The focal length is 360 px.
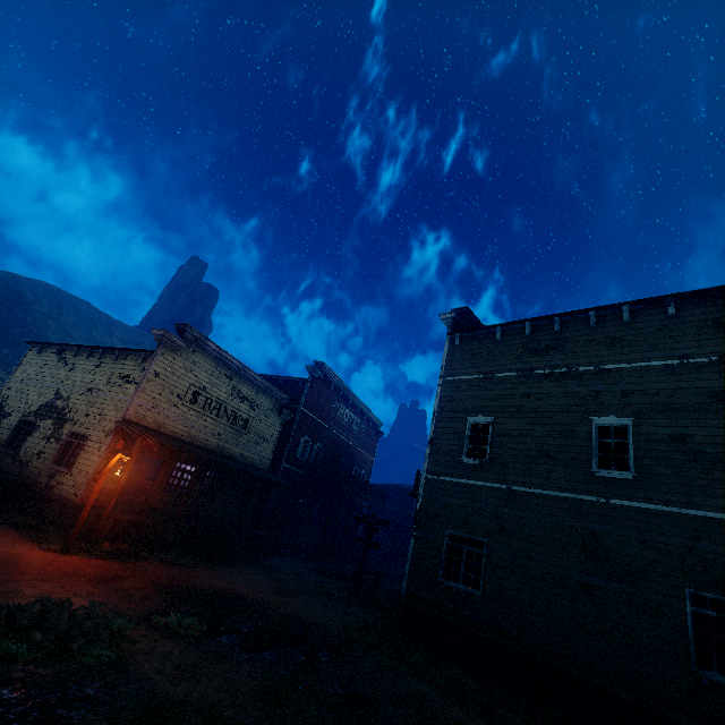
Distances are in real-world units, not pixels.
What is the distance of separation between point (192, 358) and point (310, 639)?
12626 millimetres

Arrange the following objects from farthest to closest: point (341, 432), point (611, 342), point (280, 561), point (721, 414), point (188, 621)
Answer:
point (341, 432)
point (280, 561)
point (611, 342)
point (721, 414)
point (188, 621)

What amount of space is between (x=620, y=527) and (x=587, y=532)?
787 millimetres

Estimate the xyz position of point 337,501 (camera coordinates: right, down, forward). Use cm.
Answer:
(-222, 1206, 3152)

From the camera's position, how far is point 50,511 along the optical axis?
44.2 ft

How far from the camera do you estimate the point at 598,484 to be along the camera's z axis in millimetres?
10000

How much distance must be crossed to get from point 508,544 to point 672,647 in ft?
12.6

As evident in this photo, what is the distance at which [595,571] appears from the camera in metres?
9.22

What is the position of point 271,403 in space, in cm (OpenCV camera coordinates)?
(-566, 256, 2248)

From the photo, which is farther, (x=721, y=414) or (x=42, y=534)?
(x=42, y=534)

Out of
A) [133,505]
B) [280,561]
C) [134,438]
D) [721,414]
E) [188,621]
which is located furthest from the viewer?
[280,561]

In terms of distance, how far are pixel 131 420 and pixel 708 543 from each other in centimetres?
1838

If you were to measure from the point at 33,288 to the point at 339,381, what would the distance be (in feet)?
176

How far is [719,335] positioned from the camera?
976 cm

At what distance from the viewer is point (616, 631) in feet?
27.8

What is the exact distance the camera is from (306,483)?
26.9 metres

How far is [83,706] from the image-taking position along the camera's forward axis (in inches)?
175

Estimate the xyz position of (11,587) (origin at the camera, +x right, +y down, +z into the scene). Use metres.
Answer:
(-7.15, 4.59, 7.39)

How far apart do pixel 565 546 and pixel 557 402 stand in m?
4.21

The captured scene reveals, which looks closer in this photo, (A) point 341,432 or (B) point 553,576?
(B) point 553,576

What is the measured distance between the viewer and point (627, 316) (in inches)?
449

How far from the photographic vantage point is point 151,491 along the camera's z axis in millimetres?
15688

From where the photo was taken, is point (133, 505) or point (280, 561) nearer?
point (133, 505)
